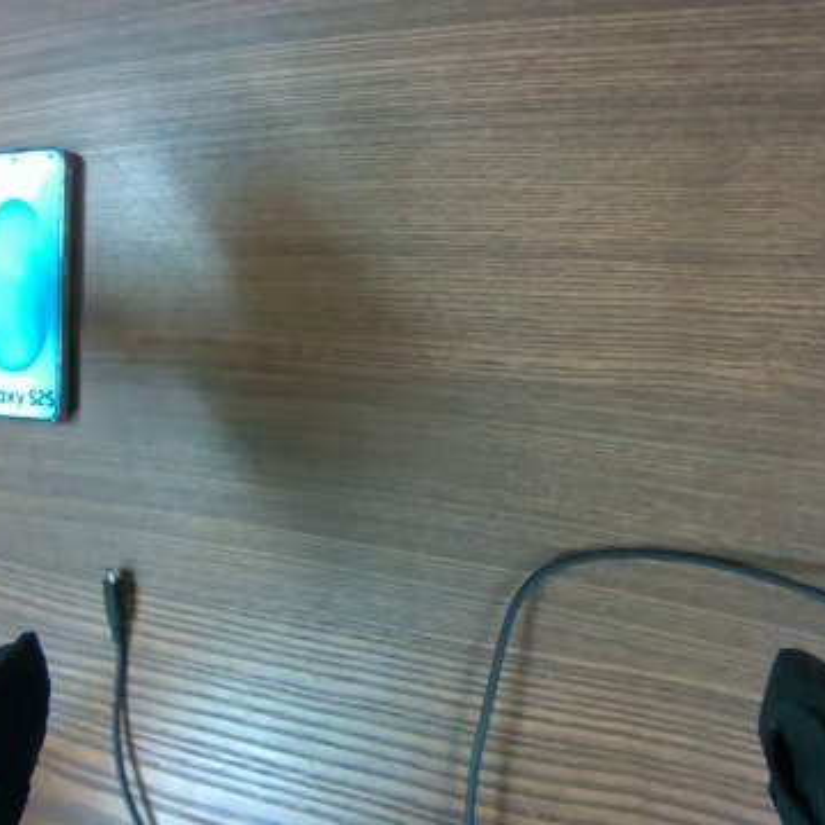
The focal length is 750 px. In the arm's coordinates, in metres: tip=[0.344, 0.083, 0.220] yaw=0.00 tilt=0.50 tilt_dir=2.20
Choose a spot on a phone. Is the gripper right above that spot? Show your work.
Phone: at (17, 287)
Where the gripper would land: (572, 477)
Offset right in the image ≈ -0.298 m
Offset up in the image ≈ 0.089 m
Image right, in the arm's axes = (cos(yaw), sin(yaw)) = (cos(0.00), sin(0.00)) = (1.000, 0.000)
Image up, in the arm's axes = (-sin(yaw), cos(yaw)) = (0.000, 1.000)
Move = offset right × image right + offset up × image up = -0.298 × (1.000, 0.000) + 0.089 × (0.000, 1.000) = (-0.298, 0.089) m
Target = tip + move = (0.344, 0.083) + (-0.298, 0.089) = (0.046, 0.172) m
Distance to move = √((-0.298)² + 0.089²) = 0.311 m
Lined up (within 0.02 m)? 0.311 ≥ 0.02, so no
